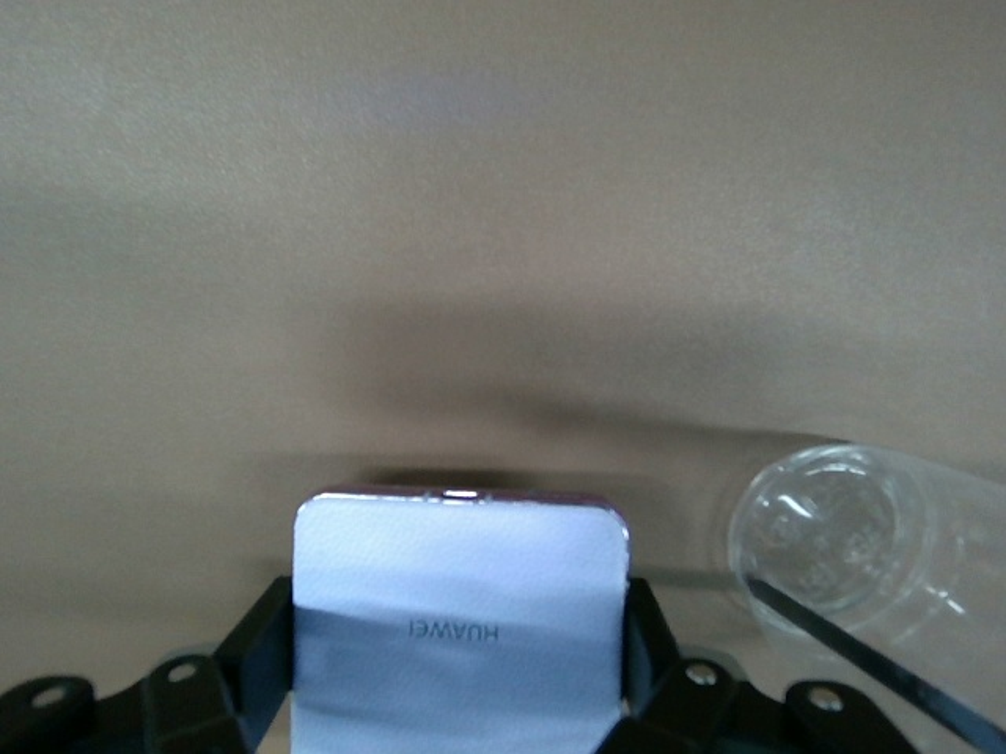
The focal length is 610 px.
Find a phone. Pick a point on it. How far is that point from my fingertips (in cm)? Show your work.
Where the fingertips would meet: at (466, 600), depth ≈ 16.4 cm
Phone: at (459, 611), depth ≈ 13.5 cm
Forward = object depth - fingertip depth = 13.5 - 16.4 = -2.9 cm
Right of the fingertips ≈ 0.0 cm
Down from the fingertips ≈ -0.8 cm
Total distance = √(forward² + right² + down²) = √((-2.9)² + 0.0² + (-0.8)²) = 3.0 cm
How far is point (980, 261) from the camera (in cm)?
17.3
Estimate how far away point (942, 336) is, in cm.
17.6
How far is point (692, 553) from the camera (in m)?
0.183
